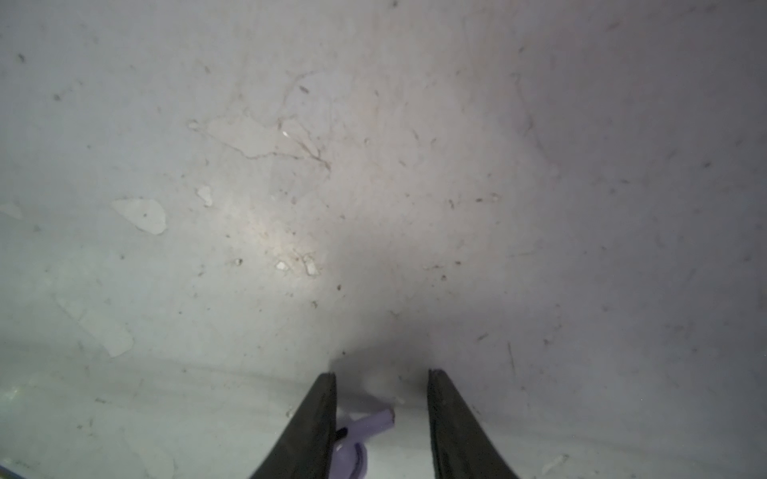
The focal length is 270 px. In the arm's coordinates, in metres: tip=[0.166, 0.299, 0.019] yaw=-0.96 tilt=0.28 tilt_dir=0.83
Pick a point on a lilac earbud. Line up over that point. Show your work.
Lilac earbud: pixel (364, 427)
Spot straight below the gripper: (376, 377)
Gap right in the image ≈ -0.005 m
Gap up in the image ≈ -0.019 m
Image right, in the arm's axes = (cos(yaw), sin(yaw)) = (cos(-0.96), sin(-0.96)) = (0.574, -0.819)
Image up, in the arm's axes = (-sin(yaw), cos(yaw)) = (0.819, 0.574)
Move = gap right × image right + gap up × image up = -0.005 × (0.574, -0.819) + (-0.019) × (0.819, 0.574) = (-0.018, -0.007) m
Target = tip + move = (0.166, 0.299) + (-0.018, -0.007) = (0.148, 0.292) m
Distance to move = √((-0.018)² + (-0.007)²) = 0.019 m
Lined up before moving (within 0.02 m)? 0.019 < 0.02, so yes
